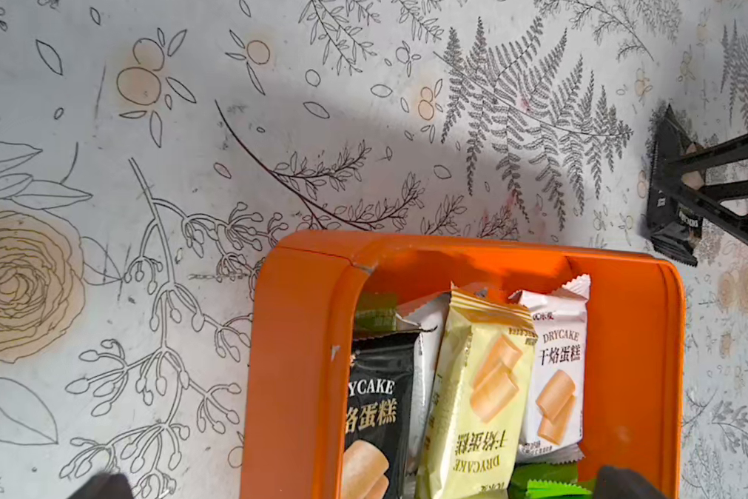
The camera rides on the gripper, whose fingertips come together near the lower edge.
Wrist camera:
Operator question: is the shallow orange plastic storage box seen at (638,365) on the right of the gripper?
yes

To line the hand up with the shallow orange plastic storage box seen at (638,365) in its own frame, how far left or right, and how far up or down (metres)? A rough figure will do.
The gripper should go 0.14 m right and 0.08 m down.

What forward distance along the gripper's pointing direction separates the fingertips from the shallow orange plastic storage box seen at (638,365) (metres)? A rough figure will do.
Around 0.12 m forward.

